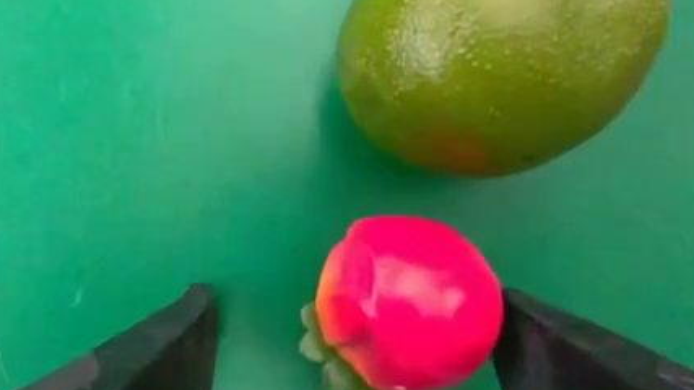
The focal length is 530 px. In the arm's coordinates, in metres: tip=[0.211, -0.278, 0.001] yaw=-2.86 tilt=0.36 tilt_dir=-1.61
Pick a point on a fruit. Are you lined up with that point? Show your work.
Fruit: pixel (503, 33)
Where the gripper would land: (355, 308)
Gap right in the image ≈ 0.011 m
Gap up in the image ≈ 0.043 m
Image right, in the arm's axes = (cos(yaw), sin(yaw)) = (cos(-2.86), sin(-2.86)) = (-0.961, -0.278)
Image up, in the arm's axes = (-sin(yaw), cos(yaw)) = (0.278, -0.961)
Move = gap right * image right + gap up * image up = 0.011 * (-0.961, -0.278) + 0.043 * (0.278, -0.961) = (0.001, -0.044) m
New position = tip + move = (0.211, -0.278) + (0.001, -0.044) = (0.212, -0.322) m
Distance to move = sqrt(0.001^2 + (-0.044)^2) = 0.044 m
Lined up (within 0.02 m)? 0.044 >= 0.02, so no
